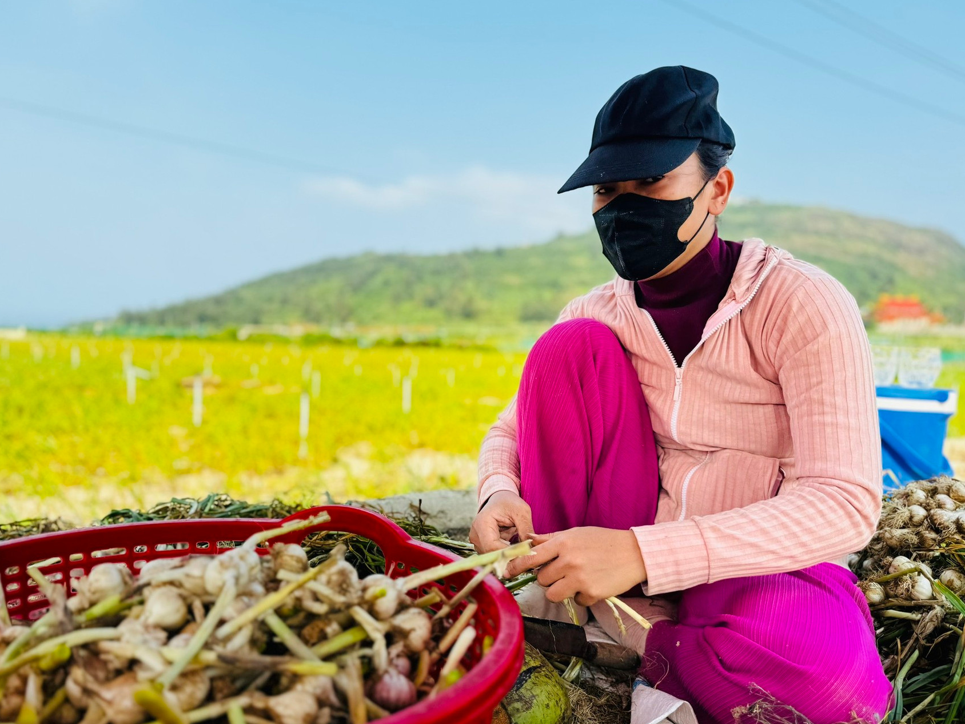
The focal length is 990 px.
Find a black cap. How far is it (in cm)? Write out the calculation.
Position in the image: (652, 127)
Endpoints: (559, 191), (718, 86)
Size in pixels = √((718 - 559)² + (191 - 86)²) = 191 px
Actual size ≈ 24.6 cm
Depth = focal length × actual size / size in pixels = 990 × 24.6 / 191 = 127.5 cm
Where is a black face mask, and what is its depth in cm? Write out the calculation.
Position in the image: (643, 233)
Endpoints: (601, 248), (708, 212)
Size in pixels = √((708 - 601)² + (248 - 212)²) = 113 px
Actual size ≈ 15.4 cm
Depth = focal length × actual size / size in pixels = 990 × 15.4 / 113 = 134.9 cm
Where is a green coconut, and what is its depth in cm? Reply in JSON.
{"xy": [530, 721], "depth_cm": 119.3}
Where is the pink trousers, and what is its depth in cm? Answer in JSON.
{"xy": [718, 623], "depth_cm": 121.5}
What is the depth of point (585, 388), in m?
1.402
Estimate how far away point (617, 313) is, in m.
1.490
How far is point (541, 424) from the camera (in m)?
1.412
